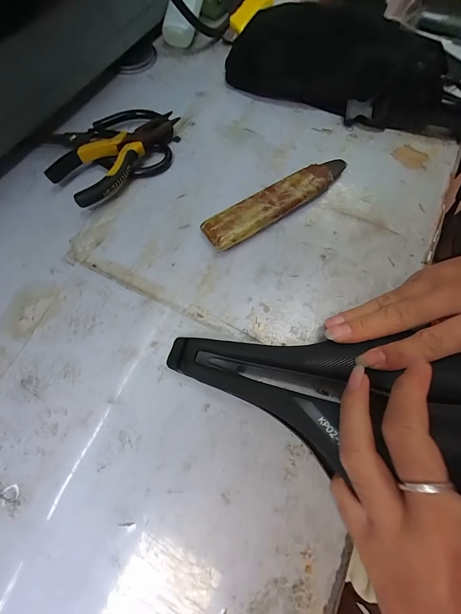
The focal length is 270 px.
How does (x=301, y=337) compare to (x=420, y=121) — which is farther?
(x=420, y=121)

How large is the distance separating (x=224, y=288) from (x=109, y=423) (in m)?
0.153

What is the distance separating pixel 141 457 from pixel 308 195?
29.6 centimetres

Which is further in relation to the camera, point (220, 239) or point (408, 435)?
point (220, 239)

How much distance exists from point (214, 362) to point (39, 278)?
0.640 ft

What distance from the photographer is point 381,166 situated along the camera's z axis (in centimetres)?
34.1

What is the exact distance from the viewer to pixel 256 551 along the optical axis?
19.3 cm

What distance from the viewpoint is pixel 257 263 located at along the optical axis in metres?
0.280

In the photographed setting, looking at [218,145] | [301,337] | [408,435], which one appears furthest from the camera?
[218,145]

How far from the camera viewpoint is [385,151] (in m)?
0.348

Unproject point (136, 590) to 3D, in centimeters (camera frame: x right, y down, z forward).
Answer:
(-6.4, 19.2, 18.5)

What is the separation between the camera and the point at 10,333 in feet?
0.814

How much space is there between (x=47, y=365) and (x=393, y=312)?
0.290 m

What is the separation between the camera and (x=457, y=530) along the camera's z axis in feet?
0.372

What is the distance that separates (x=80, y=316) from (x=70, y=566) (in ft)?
0.605

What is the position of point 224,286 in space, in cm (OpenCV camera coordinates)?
(-0.6, -2.1, 27.0)

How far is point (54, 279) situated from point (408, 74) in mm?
474

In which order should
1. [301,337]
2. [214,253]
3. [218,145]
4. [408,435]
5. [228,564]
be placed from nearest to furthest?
[408,435]
[228,564]
[301,337]
[214,253]
[218,145]

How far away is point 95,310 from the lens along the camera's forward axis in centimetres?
25.7

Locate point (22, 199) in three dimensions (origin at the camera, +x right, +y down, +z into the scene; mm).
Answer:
(-230, -119, 302)

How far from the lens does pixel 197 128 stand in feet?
1.186

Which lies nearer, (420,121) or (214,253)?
(214,253)

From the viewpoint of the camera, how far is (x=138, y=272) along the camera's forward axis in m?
0.274
